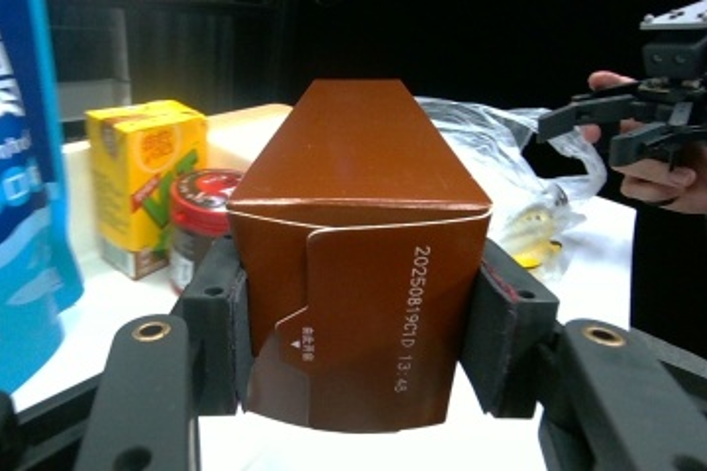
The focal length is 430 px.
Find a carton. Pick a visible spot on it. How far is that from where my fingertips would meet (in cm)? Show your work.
Where the fingertips would meet: at (345, 264), depth ≈ 11.4 cm
Carton: at (358, 244), depth ≈ 7.6 cm
Forward = object depth - fingertip depth = 7.6 - 11.4 = -3.8 cm
Right of the fingertips ≈ -0.1 cm
Down from the fingertips ≈ -0.6 cm
Total distance = √(forward² + right² + down²) = √((-3.8)² + (-0.1)² + (-0.6)²) = 3.8 cm
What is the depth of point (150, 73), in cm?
185.1
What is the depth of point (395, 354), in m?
0.086
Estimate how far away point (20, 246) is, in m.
0.188
